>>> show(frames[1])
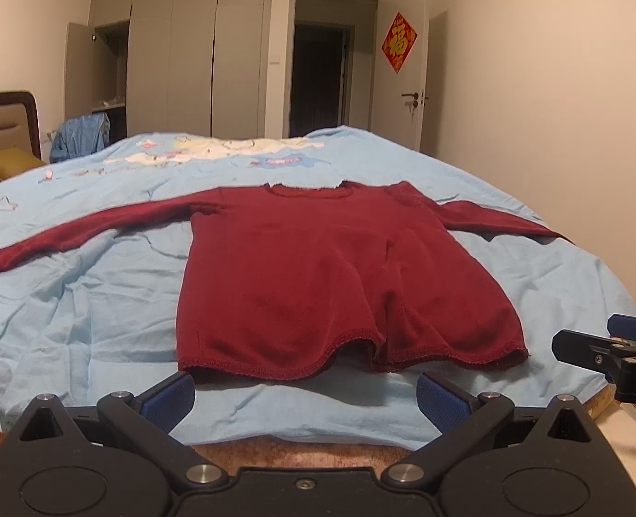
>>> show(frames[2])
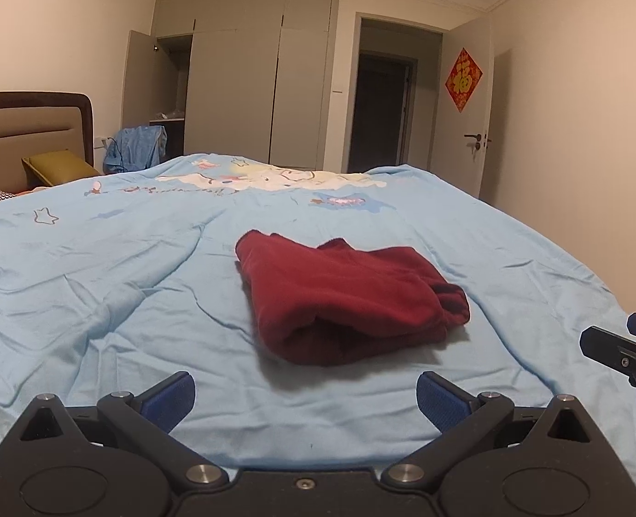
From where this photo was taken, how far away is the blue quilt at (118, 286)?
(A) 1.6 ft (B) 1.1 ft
B
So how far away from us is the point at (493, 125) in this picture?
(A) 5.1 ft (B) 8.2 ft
B
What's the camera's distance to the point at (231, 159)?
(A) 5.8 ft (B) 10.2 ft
A
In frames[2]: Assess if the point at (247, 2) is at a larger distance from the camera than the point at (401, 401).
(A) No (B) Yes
B
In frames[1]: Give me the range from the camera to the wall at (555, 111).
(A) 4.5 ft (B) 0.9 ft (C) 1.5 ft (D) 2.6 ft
A
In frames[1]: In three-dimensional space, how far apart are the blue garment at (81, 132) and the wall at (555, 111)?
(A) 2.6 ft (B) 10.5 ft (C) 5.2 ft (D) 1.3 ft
B
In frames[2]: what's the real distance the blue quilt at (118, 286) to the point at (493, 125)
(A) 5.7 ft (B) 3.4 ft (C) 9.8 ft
C
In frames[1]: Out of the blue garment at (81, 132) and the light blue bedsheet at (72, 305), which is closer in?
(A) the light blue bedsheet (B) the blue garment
A
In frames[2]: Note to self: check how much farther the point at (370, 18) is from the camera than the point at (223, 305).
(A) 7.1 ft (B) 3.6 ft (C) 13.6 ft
A
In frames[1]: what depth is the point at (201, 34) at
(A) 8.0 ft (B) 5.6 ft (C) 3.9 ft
A
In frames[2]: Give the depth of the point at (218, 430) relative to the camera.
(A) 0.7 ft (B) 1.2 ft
A
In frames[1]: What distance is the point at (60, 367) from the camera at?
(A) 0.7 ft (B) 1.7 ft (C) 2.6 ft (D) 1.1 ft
A
